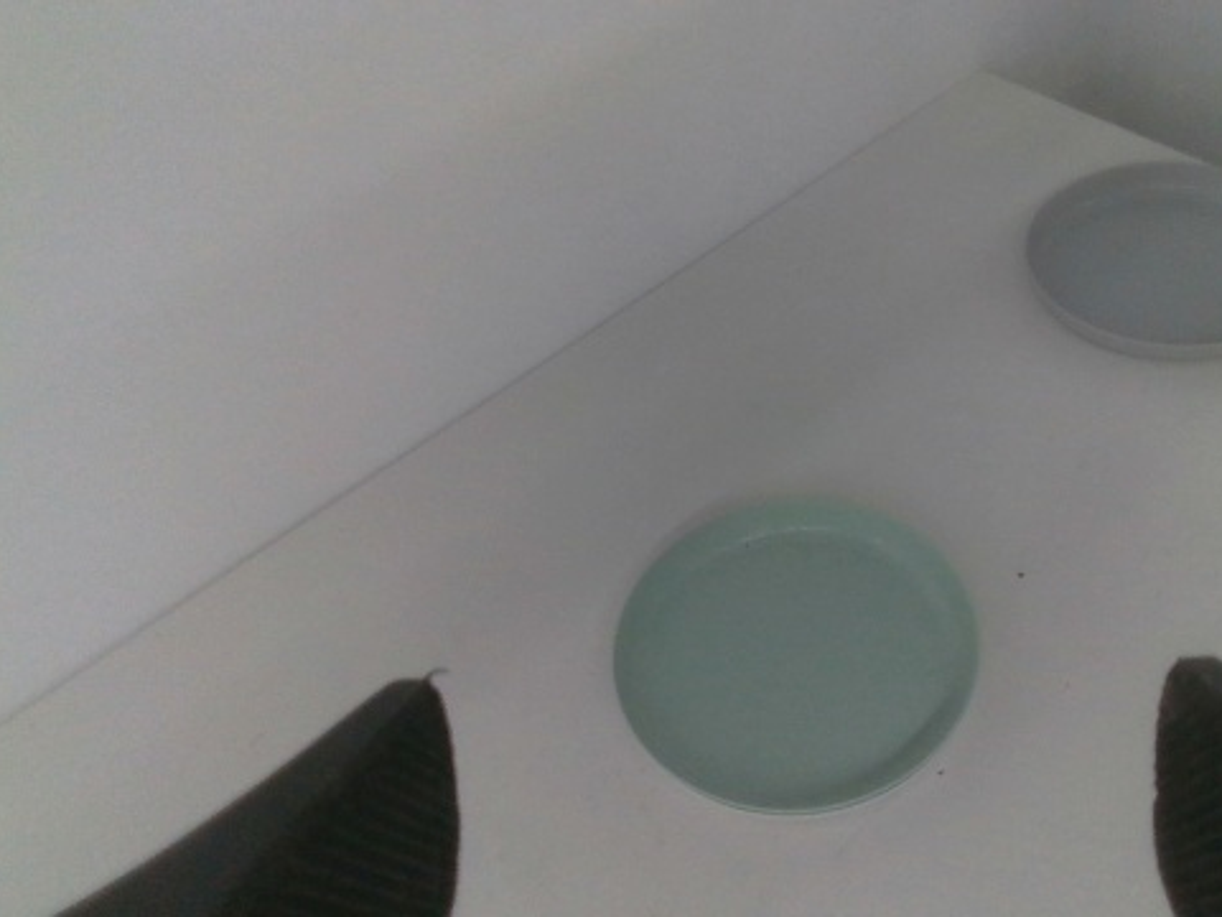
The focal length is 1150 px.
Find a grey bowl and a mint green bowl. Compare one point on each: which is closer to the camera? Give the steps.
Grey bowl: at (1174, 261), depth ≈ 74.3 cm
Mint green bowl: at (798, 653), depth ≈ 60.2 cm
Compare the depths: 60.2 < 74.3
Answer: mint green bowl
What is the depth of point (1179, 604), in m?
0.59
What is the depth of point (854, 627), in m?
0.61
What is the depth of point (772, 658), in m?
0.60
